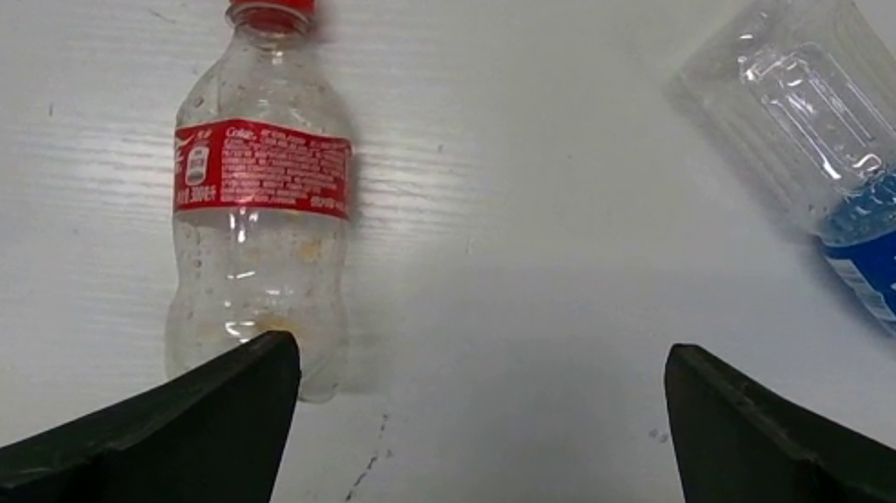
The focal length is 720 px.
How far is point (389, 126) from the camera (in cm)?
29.2
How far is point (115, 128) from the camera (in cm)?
27.9
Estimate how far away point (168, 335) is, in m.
0.239
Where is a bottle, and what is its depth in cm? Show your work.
Pixel: (262, 122)
Endpoints: (175, 177), (349, 183)
Size in pixels = sqrt((349 - 175)^2 + (183 - 177)^2) = 174 px
Actual size: about 5.8 cm
Distance = focal length * actual size / size in pixels = 720 * 5.8 / 174 = 24.0 cm
